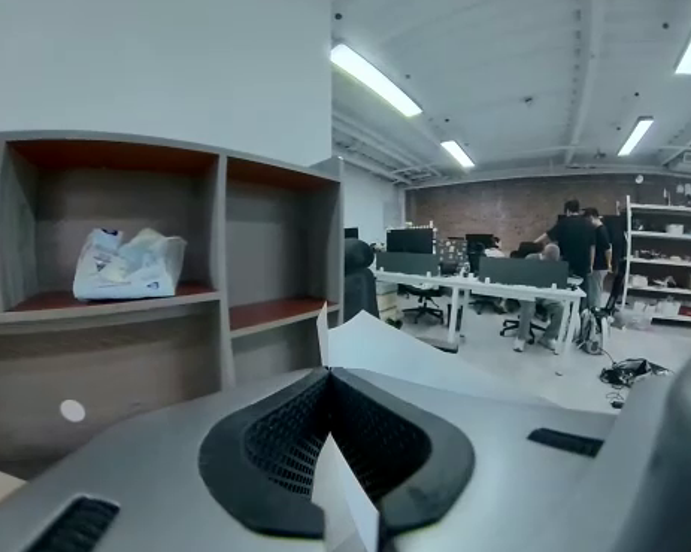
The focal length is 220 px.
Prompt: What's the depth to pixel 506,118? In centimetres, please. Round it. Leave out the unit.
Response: 235

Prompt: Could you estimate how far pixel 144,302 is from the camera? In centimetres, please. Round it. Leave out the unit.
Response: 22

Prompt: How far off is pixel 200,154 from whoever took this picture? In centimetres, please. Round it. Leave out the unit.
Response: 26

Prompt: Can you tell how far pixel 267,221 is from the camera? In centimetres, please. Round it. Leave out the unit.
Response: 48

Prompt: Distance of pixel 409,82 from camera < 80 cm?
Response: no

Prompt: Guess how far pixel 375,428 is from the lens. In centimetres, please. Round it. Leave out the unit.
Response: 8

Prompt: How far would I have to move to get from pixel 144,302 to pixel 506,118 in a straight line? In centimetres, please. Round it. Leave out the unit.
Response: 395

